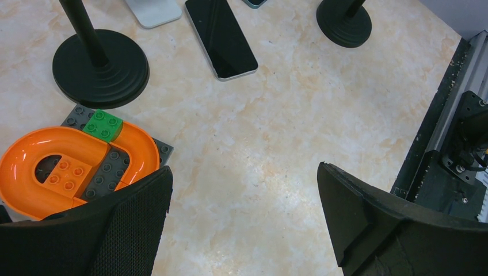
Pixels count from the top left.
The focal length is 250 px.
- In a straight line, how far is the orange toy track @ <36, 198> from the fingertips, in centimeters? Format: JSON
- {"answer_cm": 23.8}
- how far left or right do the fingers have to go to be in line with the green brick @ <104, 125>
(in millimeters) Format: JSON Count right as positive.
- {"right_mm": -165}
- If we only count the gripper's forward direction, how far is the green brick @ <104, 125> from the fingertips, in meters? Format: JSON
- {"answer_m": 0.112}
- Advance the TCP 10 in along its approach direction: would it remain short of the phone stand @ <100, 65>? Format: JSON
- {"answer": false}
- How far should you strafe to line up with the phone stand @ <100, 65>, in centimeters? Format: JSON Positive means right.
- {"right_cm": -18.6}
